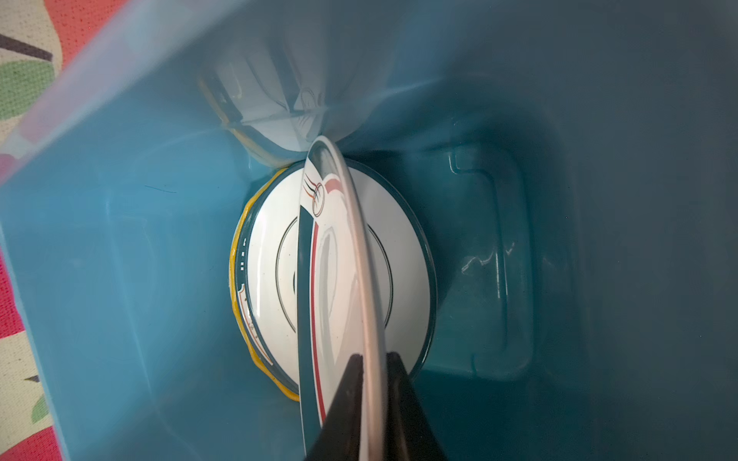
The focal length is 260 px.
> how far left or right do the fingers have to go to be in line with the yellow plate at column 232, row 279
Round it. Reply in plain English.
Just about 0.14 meters to the left.
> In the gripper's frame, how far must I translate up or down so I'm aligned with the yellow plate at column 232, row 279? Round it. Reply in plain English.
You'd move 0.08 meters down.
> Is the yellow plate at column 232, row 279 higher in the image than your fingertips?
Yes.
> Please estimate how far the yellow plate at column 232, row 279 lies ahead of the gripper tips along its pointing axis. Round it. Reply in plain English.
About 0.15 meters, forward only.
